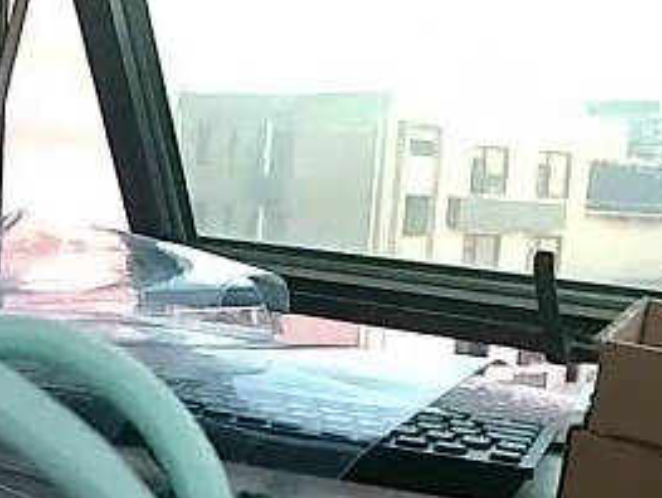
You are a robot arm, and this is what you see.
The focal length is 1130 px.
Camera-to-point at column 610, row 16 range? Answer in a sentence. The distance between the camera and the point at column 610, row 16 comes out to 98.7 cm.
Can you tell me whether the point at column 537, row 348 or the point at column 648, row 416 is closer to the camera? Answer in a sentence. Between the point at column 537, row 348 and the point at column 648, row 416, the lens is nearest to the point at column 648, row 416.
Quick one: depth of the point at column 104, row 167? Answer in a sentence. The point at column 104, row 167 appears at a camera distance of 119.8 cm.
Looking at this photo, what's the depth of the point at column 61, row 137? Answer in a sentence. The point at column 61, row 137 is at a depth of 115.1 cm.
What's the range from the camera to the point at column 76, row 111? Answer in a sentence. The point at column 76, row 111 sits 115.9 cm from the camera.
